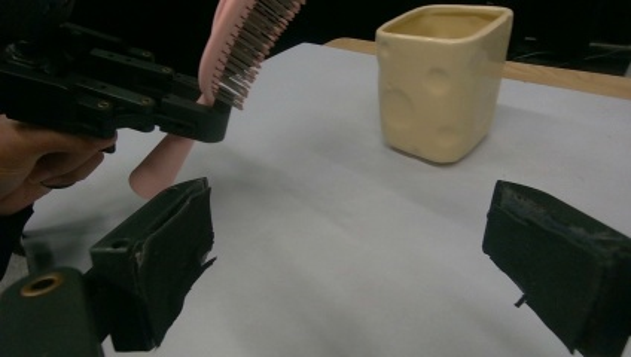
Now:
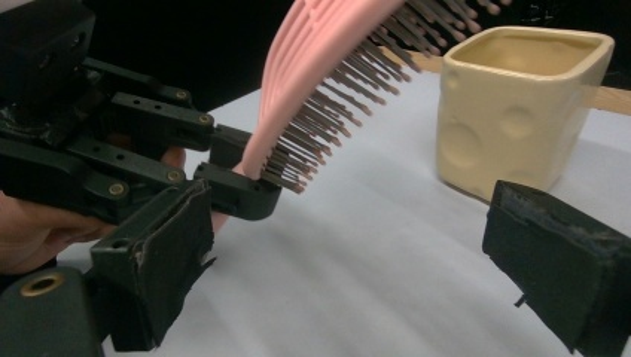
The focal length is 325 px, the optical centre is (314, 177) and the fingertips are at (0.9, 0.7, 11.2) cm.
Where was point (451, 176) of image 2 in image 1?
[395, 140]
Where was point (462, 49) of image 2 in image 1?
[393, 24]
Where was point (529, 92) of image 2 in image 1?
[443, 55]
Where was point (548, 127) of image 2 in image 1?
[462, 84]
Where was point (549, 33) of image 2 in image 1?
[465, 8]
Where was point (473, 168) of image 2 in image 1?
[410, 130]
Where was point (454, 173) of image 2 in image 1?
[396, 137]
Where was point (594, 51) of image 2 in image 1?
[496, 19]
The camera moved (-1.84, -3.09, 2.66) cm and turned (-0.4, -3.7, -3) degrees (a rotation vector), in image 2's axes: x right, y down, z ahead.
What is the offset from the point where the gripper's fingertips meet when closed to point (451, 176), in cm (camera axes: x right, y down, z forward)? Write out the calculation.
Match in image 1: (395, 140)
Lens distortion: small
With the camera's turn undone = (395, 140) rotated by (0.4, 3.7, 3) degrees = (420, 142)
Shift in y = 142 − 176 = -34 px
Pixels from centre = 142 − 177 = -35 px
Depth = (focal length × move down − pixels from centre × move ahead) / shift = (325 × (-3.09) − (-35) × 2.66) / (-34) = (-1004.25 − (-93.1)) / (-34) = -911.15 / (-34) = 26.8 cm
Right of the camera = (x − centre x) × depth / focal length = (451 − 314) × 26.8 / 325 = 11.3 cm
Down from the camera = (y − centre y) × depth / focal length = (176 − 177) × 26.8 / 325 = -0.1 cm
Offset = (right, down, depth) − fingertips = (11.3, -0.1, 26.8) − (0.9, 0.7, 11.2) = (10.4, -0.8, 15.6) cm
Between the fingers? no
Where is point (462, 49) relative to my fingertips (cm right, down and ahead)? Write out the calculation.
Match in image 1: (393, 24)
Lens distortion: small
With the camera's turn undone = (393, 24) rotated by (0.4, 3.7, 3) degrees = (424, 23)
Shift in x = 424 − 462 = -38 px
Pixels from centre = 424 − 314 = 110 px
Depth = (focal length × move right − pixels from centre × move ahead) / shift = (325 × (-1.84) − 110 × 2.66) / (-38) = (-598 − 292.6) / (-38) = -890.6 / (-38) = 23.4 cm
Right of the camera = (x − centre x) × depth / focal length = (462 − 314) × 23.4 / 325 = 10.7 cm
Down from the camera = (y − centre y) × depth / focal length = (49 − 177) × 23.4 / 325 = -9.2 cm
Offset = (right, down, depth) − fingertips = (10.7, -9.2, 23.4) − (0.9, 0.7, 11.2) = (9.8, -9.9, 12.2) cm
Between the fingers? no
